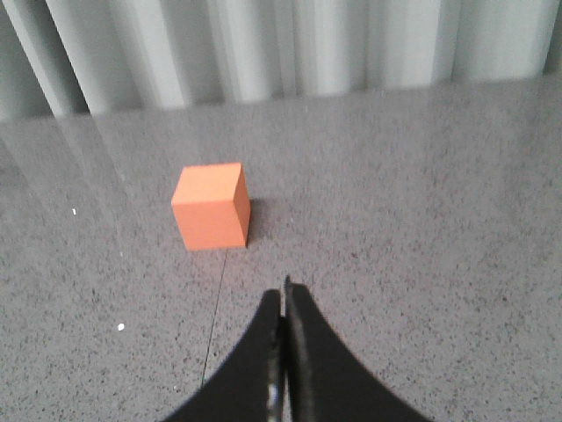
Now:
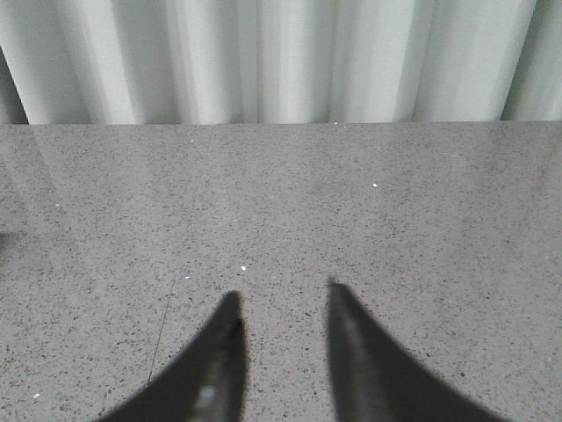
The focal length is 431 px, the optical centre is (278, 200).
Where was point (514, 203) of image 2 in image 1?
[558, 146]
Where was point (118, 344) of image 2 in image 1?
[188, 288]
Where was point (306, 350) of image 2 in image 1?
[356, 286]
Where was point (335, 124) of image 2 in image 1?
[374, 89]
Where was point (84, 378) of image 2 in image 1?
[162, 316]
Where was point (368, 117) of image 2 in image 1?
[406, 79]
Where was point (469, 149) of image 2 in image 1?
[510, 99]
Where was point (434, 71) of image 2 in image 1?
[470, 26]
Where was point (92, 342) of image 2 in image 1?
[166, 287]
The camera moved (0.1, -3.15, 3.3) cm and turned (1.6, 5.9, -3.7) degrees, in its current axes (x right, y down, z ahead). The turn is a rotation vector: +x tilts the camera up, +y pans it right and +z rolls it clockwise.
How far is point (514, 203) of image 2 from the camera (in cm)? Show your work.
Same point in image 1: (558, 146)
Lens distortion: small
With the camera's turn undone = (558, 146) rotated by (-1.6, -5.9, 3.7) degrees = (500, 177)
Disparity in y = 177 - 203 = -26 px
Pixels from centre = 177 - 200 = -23 px
Depth = (focal length * move down - pixels from centre * move ahead) / disparity = (431 * (-3.15) - (-23) * 3.3) / (-26) = (-1357.65 - (-75.9)) / (-26) = -1281.75 / (-26) = 49.3 cm
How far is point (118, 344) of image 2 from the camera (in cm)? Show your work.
Same point in image 1: (188, 288)
Lens distortion: small
With the camera's turn undone = (188, 288) rotated by (-1.6, -5.9, 3.7) degrees = (134, 296)
Disparity in y = 296 - 344 = -48 px
Pixels from centre = 296 - 200 = 96 px
Depth = (focal length * move down - pixels from centre * move ahead) / disparity = (431 * (-3.15) - 96 * 3.3) / (-48) = (-1357.65 - 316.8) / (-48) = -1674.45 / (-48) = 34.9 cm
